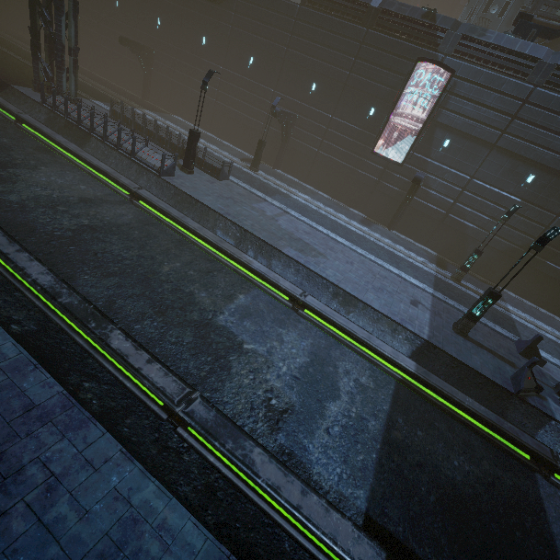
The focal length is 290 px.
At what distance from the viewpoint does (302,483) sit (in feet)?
20.4

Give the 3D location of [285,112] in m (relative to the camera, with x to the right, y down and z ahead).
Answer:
(0.46, -13.61, 23.92)

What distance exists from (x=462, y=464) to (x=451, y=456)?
35cm

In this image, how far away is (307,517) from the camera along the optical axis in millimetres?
5728

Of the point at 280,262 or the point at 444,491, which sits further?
the point at 280,262

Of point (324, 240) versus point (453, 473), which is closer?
point (453, 473)

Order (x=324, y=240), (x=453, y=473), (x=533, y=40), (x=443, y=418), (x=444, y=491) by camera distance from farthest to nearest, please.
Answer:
(x=533, y=40) > (x=324, y=240) > (x=443, y=418) > (x=453, y=473) > (x=444, y=491)

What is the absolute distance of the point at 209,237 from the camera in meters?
13.4

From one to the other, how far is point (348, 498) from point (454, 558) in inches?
107

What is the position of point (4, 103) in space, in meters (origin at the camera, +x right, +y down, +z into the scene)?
(-16.53, -10.58, 17.77)

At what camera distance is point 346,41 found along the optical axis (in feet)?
73.6

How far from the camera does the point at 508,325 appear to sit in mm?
16862

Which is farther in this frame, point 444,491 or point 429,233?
point 429,233

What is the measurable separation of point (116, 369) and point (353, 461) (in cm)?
659

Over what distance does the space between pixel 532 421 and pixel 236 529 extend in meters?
11.7

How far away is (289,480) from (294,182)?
24162mm

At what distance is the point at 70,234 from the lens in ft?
36.9

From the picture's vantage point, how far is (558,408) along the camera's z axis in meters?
11.5

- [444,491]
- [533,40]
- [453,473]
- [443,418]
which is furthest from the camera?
[533,40]

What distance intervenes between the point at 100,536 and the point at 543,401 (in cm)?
1493

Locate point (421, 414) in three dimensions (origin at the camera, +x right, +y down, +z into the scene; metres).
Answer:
(4.90, 4.64, 10.13)

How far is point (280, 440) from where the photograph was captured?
758cm

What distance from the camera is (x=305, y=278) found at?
13.7m
